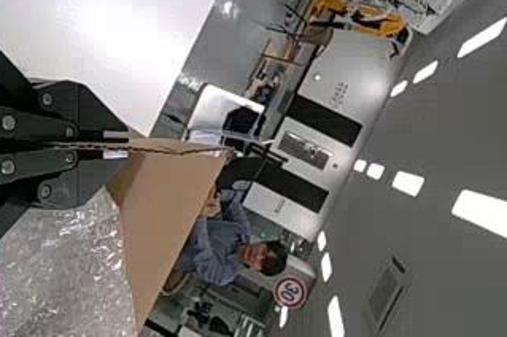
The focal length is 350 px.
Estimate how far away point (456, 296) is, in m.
2.792
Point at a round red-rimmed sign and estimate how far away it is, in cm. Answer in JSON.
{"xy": [290, 286], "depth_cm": 475.9}
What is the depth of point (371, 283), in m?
4.695
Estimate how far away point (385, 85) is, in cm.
990.1
